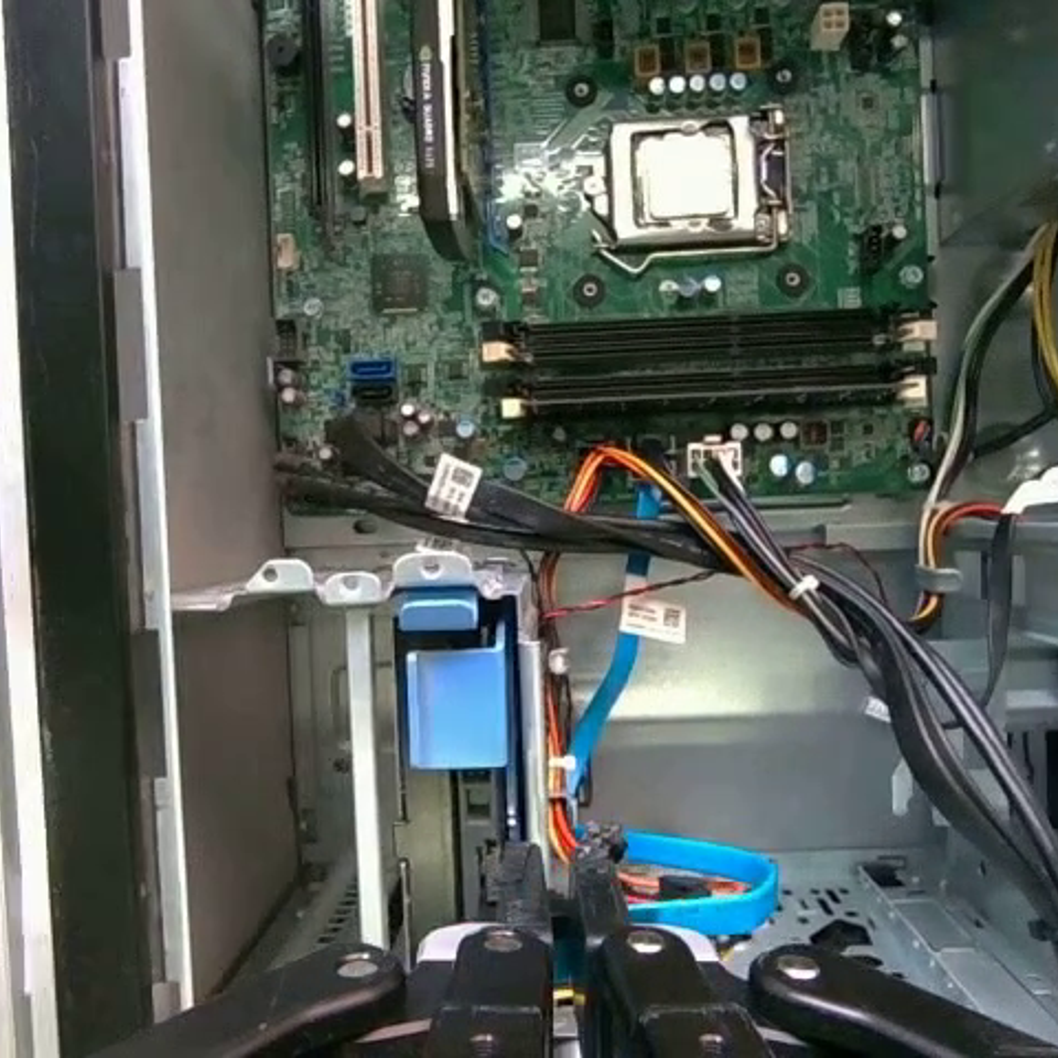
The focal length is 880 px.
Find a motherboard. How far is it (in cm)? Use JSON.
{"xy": [682, 245], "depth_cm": 32.5}
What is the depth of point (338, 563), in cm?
34.4
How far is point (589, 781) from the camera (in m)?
0.33
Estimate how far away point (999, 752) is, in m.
0.23
